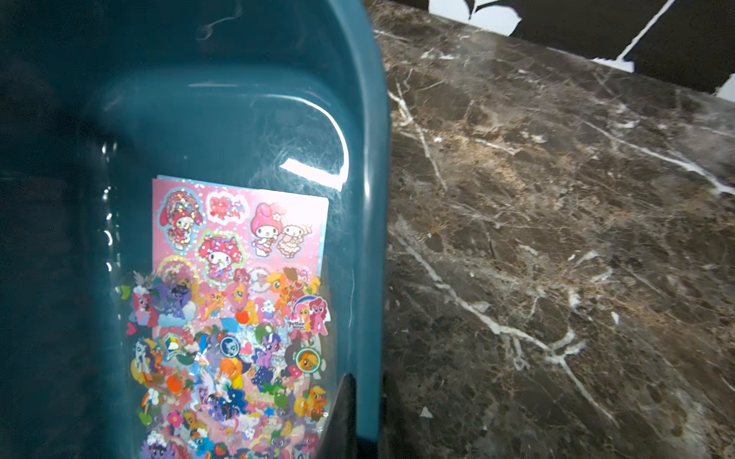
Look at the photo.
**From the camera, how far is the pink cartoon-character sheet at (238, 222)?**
12.1 cm

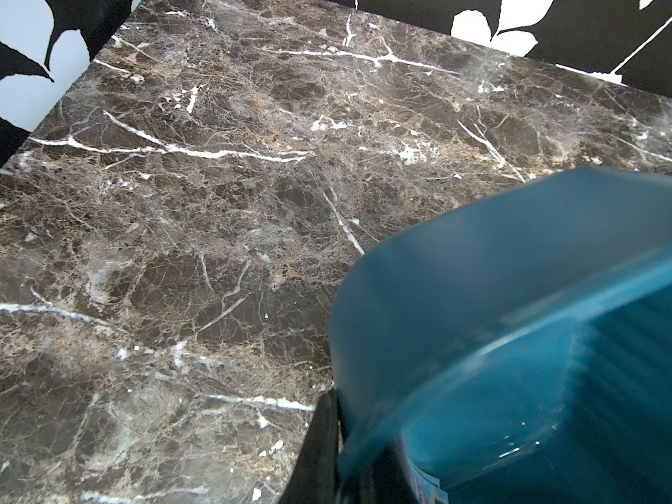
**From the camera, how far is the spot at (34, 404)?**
21.4 cm

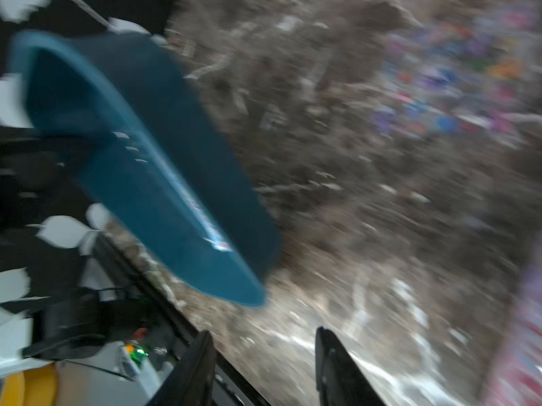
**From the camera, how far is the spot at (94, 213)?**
56.6 cm

